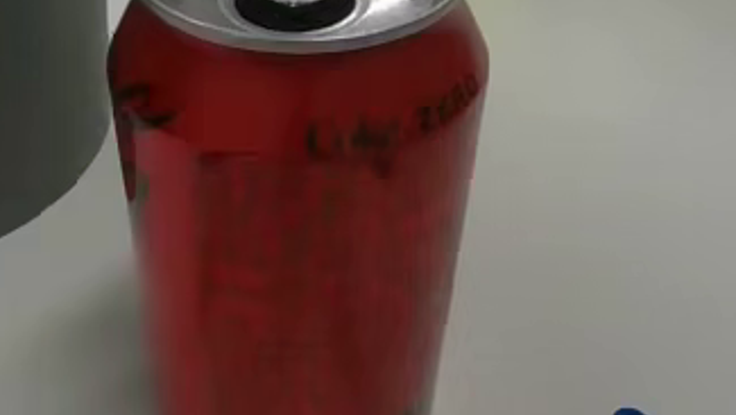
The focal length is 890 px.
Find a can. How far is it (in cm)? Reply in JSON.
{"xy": [295, 137], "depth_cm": 13.4}
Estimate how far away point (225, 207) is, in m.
0.142
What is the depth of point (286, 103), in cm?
13.2
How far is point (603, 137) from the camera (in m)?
0.325
